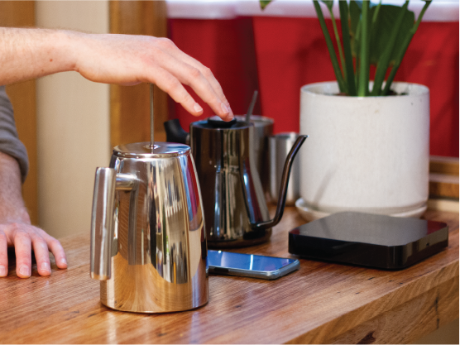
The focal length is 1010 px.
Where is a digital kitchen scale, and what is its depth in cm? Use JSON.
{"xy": [369, 240], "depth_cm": 122.6}
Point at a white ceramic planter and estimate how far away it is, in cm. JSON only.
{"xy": [363, 151], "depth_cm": 141.3}
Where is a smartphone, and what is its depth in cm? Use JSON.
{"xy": [250, 265], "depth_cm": 119.6}
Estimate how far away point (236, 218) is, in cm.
129.7
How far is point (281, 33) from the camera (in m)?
1.811
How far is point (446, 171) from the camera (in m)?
1.593
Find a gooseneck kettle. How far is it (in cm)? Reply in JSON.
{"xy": [231, 179], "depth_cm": 129.9}
